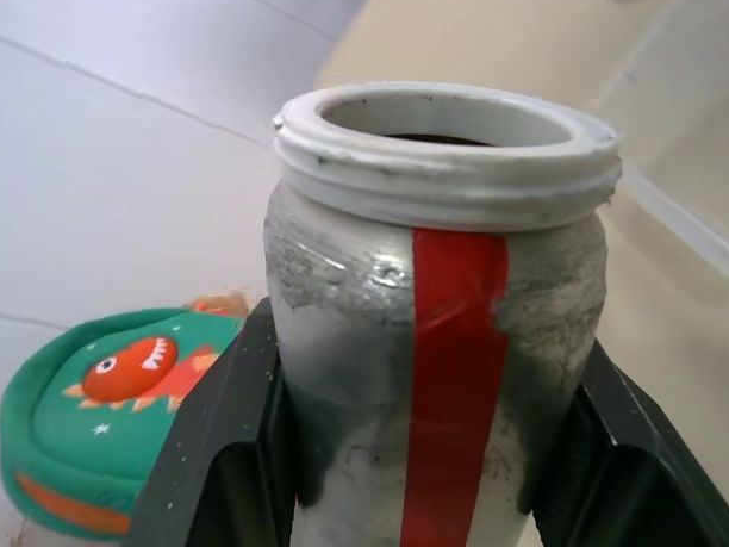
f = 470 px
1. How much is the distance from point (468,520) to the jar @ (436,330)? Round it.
3 centimetres
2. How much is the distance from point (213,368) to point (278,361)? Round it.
1 centimetre
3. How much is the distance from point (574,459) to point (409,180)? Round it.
4 centimetres
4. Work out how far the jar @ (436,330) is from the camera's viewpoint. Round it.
5 centimetres
